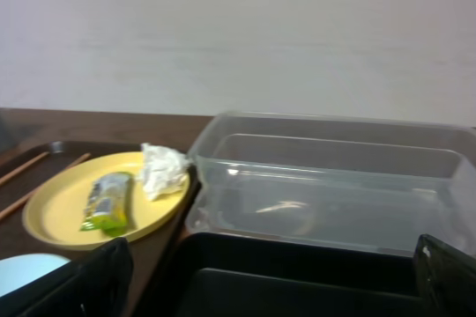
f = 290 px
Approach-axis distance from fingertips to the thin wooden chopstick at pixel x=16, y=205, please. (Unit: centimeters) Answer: That'd be 22.3cm.
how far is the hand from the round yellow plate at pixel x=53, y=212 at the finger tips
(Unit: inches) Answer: 14.3in in a straight line.
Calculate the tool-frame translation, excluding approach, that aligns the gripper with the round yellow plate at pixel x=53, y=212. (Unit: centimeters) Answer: In the tool frame, pointing the fingers straight at the round yellow plate at pixel x=53, y=212 calls for a shift of 26.2cm left and 13.3cm down.
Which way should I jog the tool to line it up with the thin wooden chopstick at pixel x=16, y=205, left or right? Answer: Going by the photo, left.
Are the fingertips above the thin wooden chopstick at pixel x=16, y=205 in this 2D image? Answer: No.
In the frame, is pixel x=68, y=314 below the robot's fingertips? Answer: Yes.
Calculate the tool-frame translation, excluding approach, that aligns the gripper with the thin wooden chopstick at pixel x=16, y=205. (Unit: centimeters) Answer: It's 31.6cm left and 13.1cm down in the gripper's frame.
